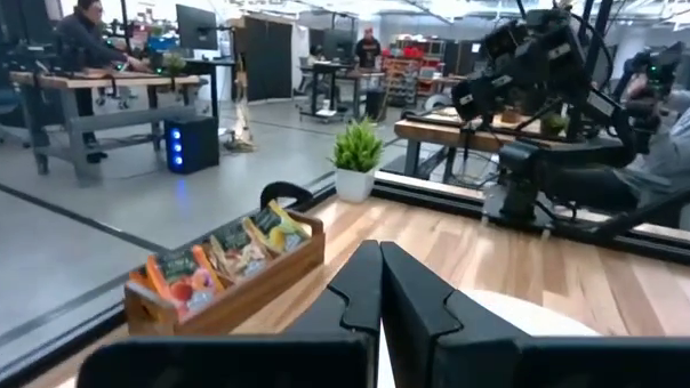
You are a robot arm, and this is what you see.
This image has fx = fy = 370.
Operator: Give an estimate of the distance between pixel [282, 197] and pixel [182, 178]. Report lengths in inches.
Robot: approximately 118.4 in
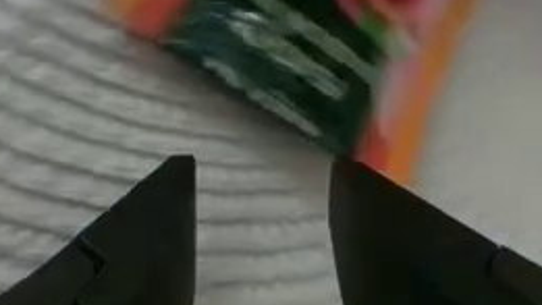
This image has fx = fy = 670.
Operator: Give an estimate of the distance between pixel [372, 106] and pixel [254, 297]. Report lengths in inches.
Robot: approximately 1.8 in
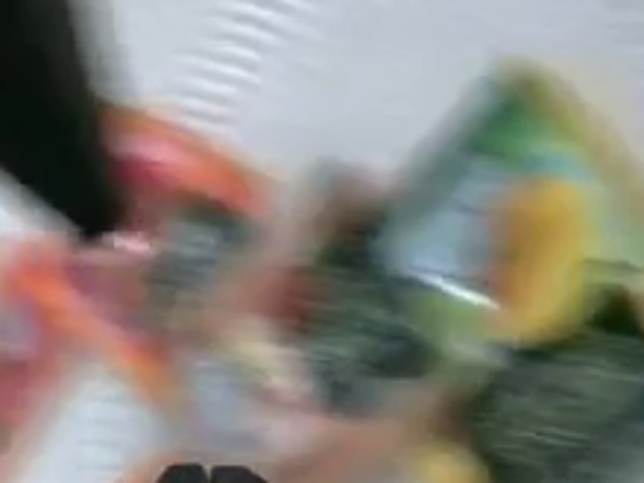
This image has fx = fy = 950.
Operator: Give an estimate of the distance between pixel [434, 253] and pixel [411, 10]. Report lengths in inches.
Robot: approximately 2.4 in
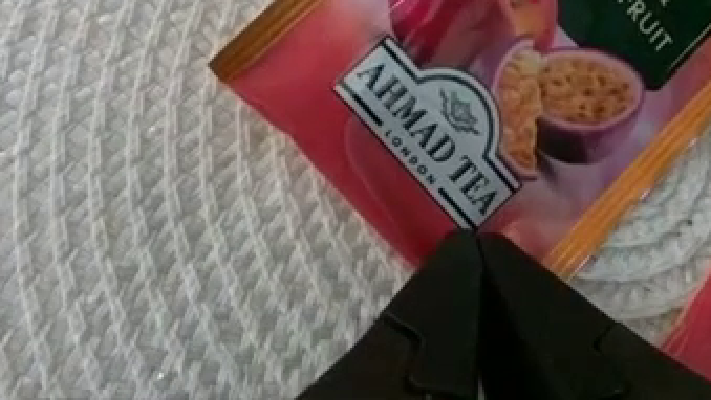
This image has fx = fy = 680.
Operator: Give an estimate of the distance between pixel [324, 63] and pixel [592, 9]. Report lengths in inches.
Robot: approximately 1.8 in
